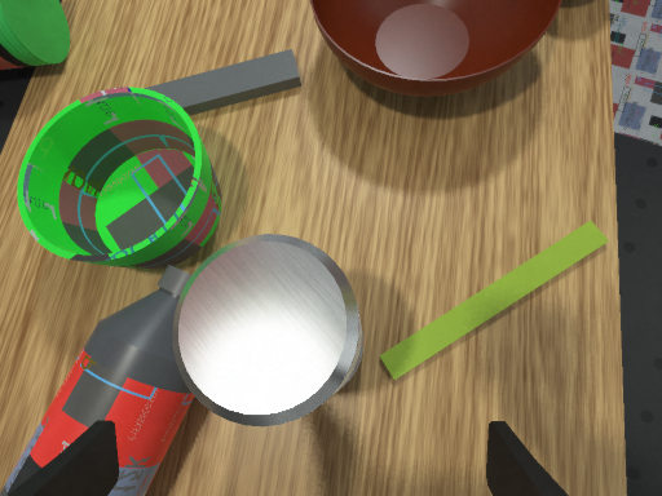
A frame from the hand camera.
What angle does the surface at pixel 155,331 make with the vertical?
51 deg
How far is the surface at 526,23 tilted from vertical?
38 deg
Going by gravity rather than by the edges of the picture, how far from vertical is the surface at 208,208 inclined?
9 deg
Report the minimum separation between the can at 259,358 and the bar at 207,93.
15.2 cm
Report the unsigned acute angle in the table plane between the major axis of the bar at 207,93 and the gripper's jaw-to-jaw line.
14 deg
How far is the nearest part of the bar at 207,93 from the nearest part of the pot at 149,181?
2.1 cm
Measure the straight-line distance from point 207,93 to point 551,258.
26.1 cm
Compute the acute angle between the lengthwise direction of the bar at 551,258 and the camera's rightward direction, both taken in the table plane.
31 deg
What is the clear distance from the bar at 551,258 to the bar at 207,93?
19.5 cm
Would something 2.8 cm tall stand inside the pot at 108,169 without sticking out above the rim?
yes
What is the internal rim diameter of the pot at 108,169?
10.2 cm
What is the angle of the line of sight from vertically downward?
17 deg
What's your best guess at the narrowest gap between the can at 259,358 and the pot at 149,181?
5.6 cm
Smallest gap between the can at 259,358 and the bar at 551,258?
1.0 cm
